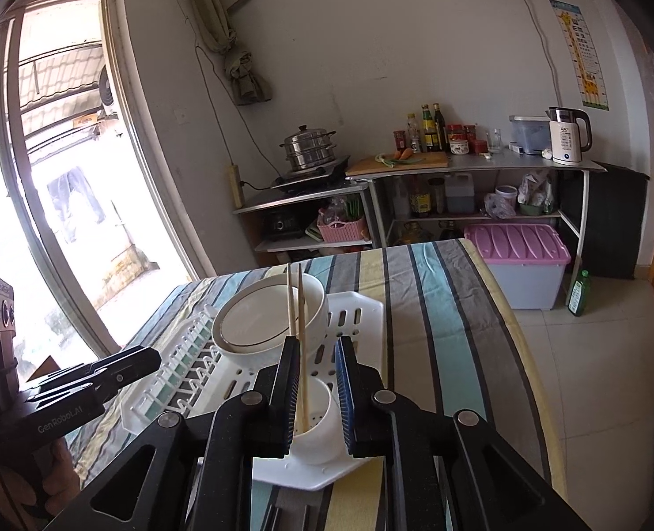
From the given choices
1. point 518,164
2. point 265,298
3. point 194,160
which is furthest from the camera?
point 194,160

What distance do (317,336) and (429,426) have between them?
241 millimetres

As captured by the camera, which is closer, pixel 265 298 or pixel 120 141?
pixel 265 298

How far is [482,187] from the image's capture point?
1275 millimetres

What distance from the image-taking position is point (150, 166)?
1013 millimetres

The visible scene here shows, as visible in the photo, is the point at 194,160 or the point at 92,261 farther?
the point at 92,261

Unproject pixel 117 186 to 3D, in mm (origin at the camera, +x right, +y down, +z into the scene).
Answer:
(-2334, -930, 2289)

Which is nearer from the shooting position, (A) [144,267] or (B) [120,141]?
(B) [120,141]

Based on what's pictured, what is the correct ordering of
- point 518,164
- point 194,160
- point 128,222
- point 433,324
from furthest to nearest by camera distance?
point 128,222 > point 194,160 > point 518,164 > point 433,324

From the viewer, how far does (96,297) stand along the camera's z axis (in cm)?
256.4

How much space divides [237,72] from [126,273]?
3138 mm

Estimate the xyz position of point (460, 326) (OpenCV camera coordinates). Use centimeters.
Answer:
(17.5, 7.8, 31.9)

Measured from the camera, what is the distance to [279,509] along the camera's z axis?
173 millimetres

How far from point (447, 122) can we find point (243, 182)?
115.3cm

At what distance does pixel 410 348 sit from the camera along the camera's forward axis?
31.6 cm

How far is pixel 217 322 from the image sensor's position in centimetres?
33.6

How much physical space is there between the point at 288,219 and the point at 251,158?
457 millimetres

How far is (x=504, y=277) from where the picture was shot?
3.409 feet

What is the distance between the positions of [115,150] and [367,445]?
3.297m

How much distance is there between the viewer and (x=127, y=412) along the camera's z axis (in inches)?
11.36

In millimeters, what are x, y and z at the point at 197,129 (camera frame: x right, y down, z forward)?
(-644, -699, 1137)

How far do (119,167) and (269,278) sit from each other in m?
2.984

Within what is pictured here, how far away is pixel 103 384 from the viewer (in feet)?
0.355
